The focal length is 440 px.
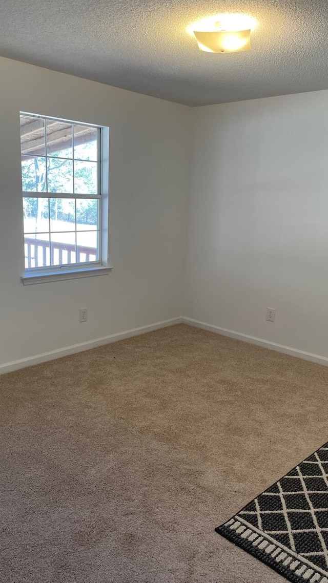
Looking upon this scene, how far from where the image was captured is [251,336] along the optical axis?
4.26 m

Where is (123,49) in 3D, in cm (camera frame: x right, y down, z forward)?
(-24, -143, 260)

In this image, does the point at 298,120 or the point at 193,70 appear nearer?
the point at 193,70

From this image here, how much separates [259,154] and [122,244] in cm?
148

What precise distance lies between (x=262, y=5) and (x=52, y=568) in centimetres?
250

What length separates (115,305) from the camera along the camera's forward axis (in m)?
4.11

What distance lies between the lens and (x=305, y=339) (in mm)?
3879

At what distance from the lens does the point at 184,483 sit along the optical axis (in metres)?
2.21

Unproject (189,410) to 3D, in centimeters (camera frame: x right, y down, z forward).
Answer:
(17, 80, 293)

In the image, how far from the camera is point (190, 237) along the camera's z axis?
4.63m

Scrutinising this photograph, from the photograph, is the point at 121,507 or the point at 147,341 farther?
the point at 147,341

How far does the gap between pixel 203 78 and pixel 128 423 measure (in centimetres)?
246

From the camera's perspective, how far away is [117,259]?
4027mm

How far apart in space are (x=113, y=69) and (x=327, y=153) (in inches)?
70.4

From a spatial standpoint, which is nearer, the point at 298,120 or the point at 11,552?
the point at 11,552

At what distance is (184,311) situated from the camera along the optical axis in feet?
15.8

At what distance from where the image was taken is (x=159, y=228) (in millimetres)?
4340

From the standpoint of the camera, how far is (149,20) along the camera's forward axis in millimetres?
2123

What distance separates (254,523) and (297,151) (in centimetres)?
292

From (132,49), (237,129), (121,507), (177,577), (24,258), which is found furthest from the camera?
(237,129)

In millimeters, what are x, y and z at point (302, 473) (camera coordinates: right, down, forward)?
(730, 960, 2316)

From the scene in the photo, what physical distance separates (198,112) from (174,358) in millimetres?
2424

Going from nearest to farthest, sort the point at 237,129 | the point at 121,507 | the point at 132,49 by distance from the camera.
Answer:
the point at 121,507, the point at 132,49, the point at 237,129
